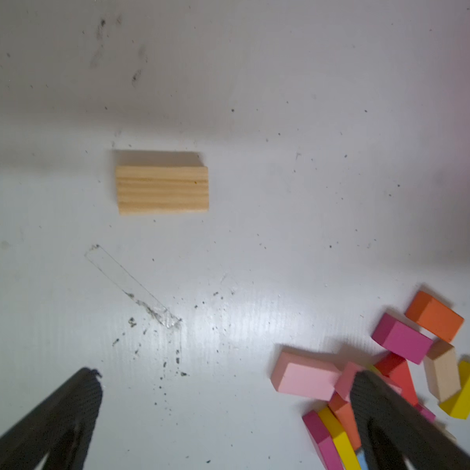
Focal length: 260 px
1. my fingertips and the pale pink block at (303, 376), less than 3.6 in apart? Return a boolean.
false
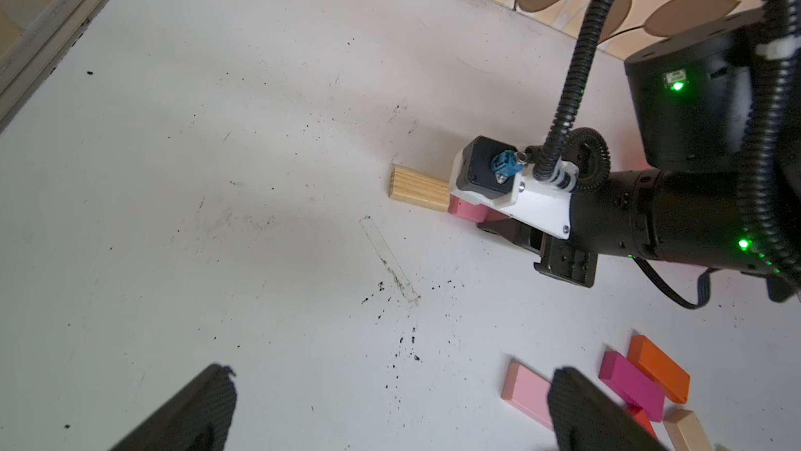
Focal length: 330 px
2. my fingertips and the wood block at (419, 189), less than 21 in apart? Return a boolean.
true
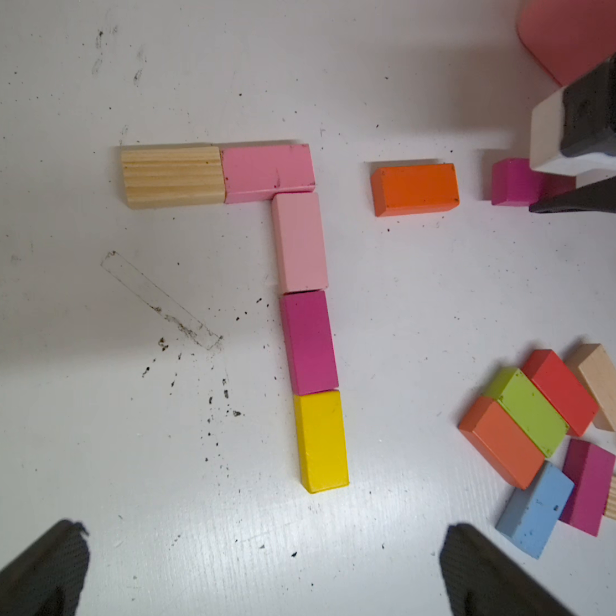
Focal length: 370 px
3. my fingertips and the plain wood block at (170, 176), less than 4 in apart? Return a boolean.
false
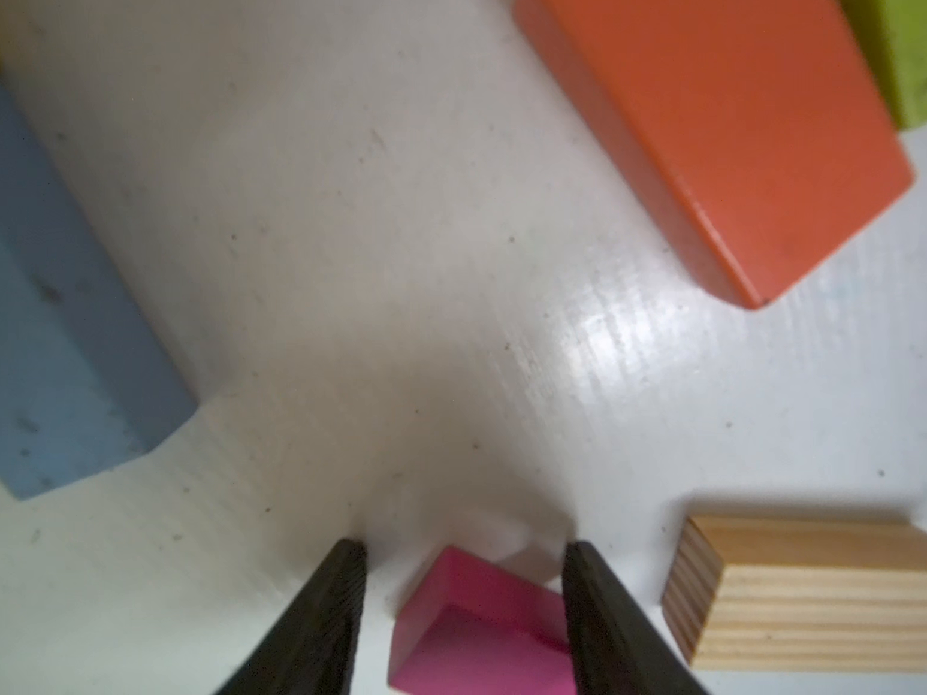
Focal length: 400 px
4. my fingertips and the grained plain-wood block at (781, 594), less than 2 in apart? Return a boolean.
false
